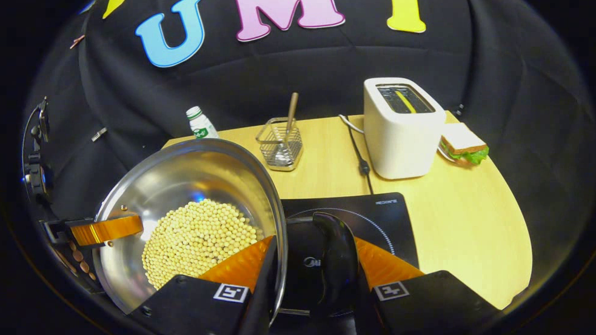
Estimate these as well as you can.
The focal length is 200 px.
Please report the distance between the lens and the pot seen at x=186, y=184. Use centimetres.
The depth is 22.3 centimetres.
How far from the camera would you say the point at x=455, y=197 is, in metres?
I'd say 0.296 metres.
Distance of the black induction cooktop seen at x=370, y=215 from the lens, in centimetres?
Around 28.4 centimetres.
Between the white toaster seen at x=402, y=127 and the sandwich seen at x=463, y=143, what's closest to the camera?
The white toaster is nearer.
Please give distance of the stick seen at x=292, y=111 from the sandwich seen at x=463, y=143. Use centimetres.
About 43.4 centimetres, straight-line.
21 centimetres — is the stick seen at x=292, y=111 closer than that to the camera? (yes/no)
no
